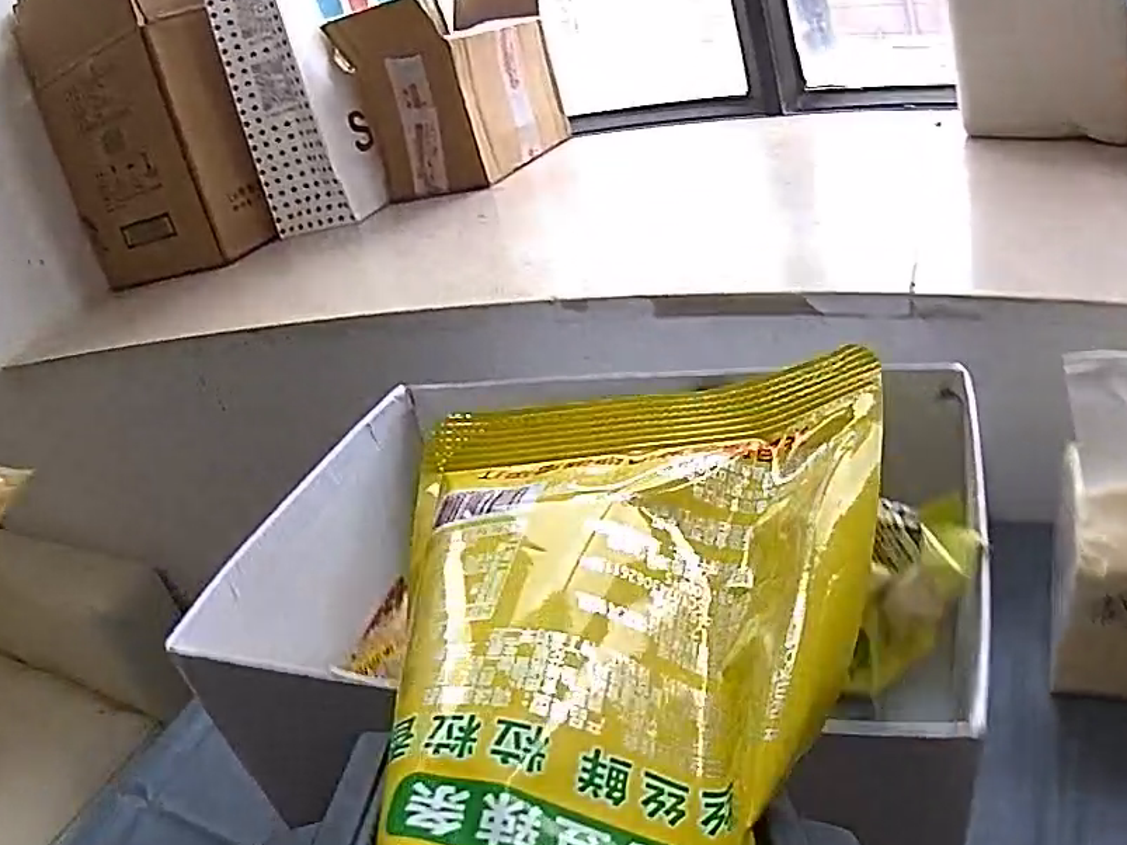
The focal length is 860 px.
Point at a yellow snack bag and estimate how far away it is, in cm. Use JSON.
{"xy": [640, 580], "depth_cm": 11.8}
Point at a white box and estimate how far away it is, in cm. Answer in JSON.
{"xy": [267, 637], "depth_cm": 36.3}
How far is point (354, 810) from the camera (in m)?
0.099
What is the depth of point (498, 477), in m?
0.146
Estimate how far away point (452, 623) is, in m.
0.118
